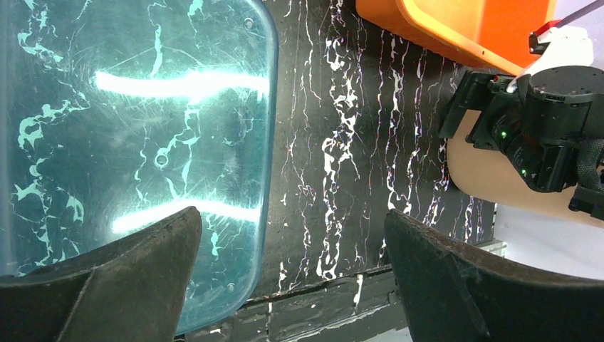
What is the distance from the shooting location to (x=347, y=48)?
427mm

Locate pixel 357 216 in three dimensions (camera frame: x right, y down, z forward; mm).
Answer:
(96, 66, 486)

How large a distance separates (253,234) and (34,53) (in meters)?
0.271

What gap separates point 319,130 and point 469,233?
47.5 cm

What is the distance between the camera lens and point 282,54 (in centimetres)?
37.5

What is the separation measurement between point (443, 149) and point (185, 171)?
1.566 feet

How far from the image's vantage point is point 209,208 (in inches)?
13.91

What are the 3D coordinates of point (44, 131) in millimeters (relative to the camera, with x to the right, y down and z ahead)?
(-217, -37, 262)

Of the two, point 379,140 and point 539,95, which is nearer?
point 539,95

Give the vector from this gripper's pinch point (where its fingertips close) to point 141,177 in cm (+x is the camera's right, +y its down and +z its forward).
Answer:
(-15.4, -1.5, 15.9)

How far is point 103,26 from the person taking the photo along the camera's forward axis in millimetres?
274

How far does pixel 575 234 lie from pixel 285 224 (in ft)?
2.258

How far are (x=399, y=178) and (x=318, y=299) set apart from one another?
0.240m

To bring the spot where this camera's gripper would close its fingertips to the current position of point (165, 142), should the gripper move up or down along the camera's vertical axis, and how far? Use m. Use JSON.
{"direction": "up", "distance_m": 0.050}

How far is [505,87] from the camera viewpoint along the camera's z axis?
1.202 ft

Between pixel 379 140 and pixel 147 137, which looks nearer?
pixel 147 137

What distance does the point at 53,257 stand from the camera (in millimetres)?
278

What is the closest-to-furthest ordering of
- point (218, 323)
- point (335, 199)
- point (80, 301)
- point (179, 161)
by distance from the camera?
1. point (80, 301)
2. point (179, 161)
3. point (218, 323)
4. point (335, 199)

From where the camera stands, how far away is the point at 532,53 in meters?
0.343

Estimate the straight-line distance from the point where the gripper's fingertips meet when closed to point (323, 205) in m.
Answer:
0.300

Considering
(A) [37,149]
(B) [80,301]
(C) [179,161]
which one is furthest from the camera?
(C) [179,161]

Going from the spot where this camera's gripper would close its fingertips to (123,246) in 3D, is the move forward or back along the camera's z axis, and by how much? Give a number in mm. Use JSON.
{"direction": "back", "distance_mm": 57}

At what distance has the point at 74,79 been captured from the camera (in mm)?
268

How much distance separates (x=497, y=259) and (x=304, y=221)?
0.352 metres

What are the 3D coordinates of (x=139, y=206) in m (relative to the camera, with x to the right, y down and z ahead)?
(-0.160, 0.033, 0.312)

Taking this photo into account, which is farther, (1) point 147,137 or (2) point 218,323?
(2) point 218,323

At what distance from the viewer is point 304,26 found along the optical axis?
1.267 feet
